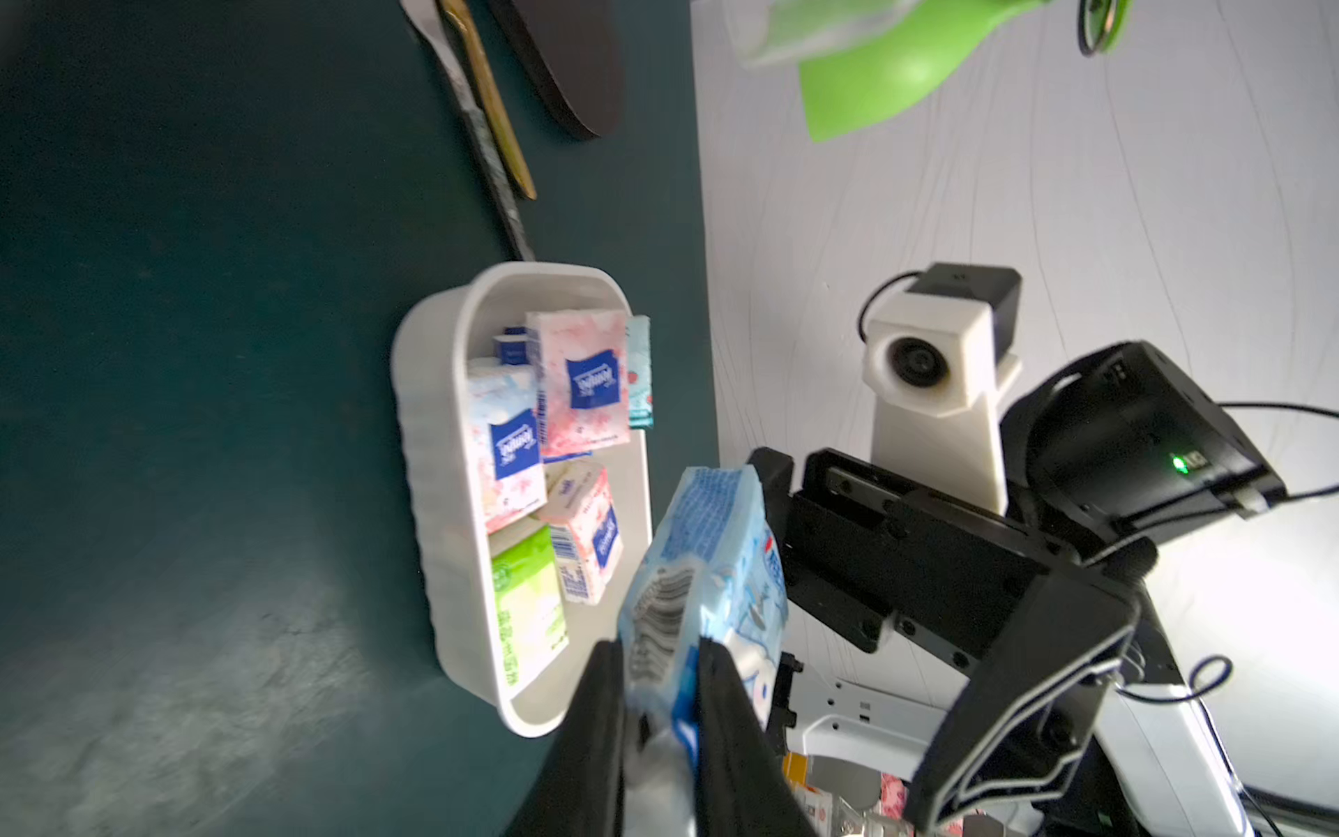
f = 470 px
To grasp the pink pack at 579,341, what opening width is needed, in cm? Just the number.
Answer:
4.9
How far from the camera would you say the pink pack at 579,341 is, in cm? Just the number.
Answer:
24.8
